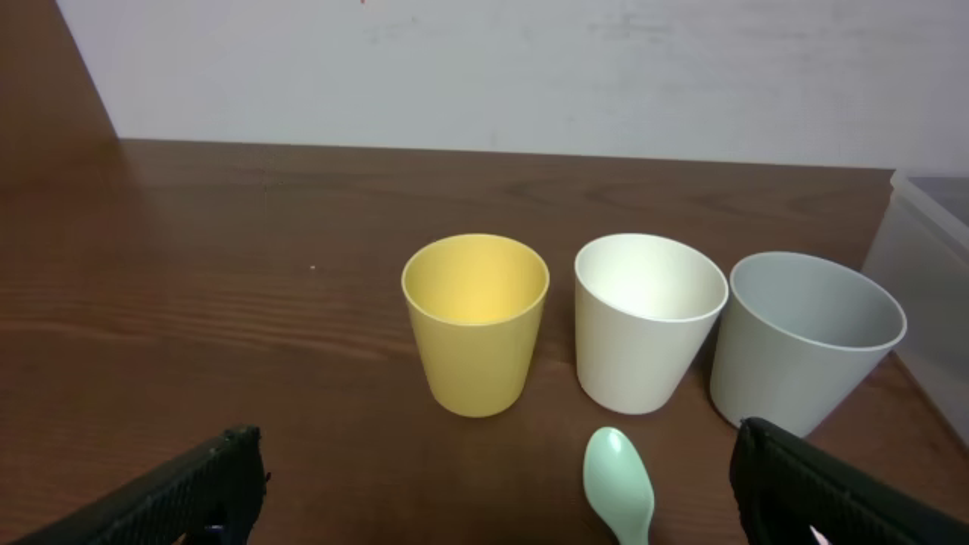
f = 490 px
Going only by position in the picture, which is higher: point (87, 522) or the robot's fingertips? The robot's fingertips
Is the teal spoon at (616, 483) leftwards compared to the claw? No
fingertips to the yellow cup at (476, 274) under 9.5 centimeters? No
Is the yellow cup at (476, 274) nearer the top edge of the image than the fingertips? Yes
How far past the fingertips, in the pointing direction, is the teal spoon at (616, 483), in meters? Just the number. 0.099
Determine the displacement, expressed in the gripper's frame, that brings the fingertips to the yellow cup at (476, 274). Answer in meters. left by 0.007, down by 0.057, forward by 0.192
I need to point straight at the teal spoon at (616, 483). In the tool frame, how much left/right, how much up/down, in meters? right by 0.064, down by 0.125
